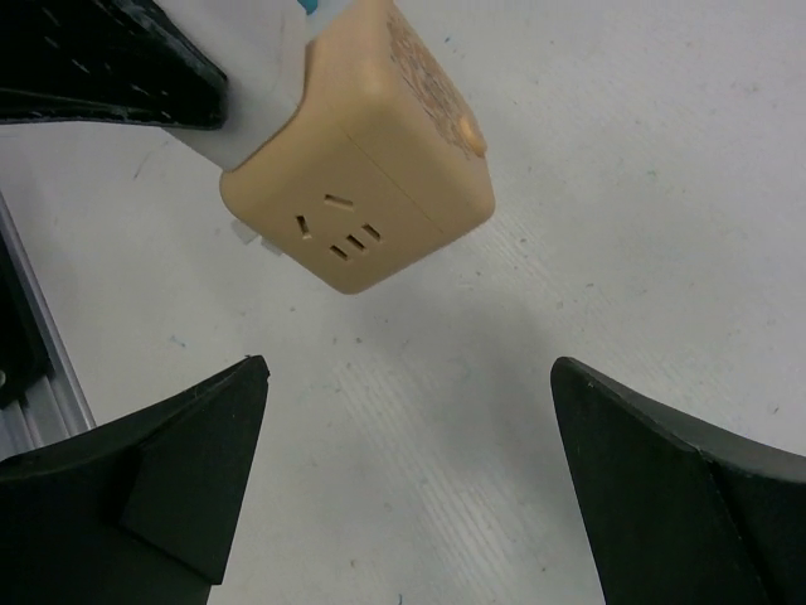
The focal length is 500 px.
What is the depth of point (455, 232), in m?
0.139
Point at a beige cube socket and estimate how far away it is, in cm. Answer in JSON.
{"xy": [373, 177], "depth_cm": 12.3}
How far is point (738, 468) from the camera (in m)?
0.068
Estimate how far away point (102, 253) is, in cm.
37.0
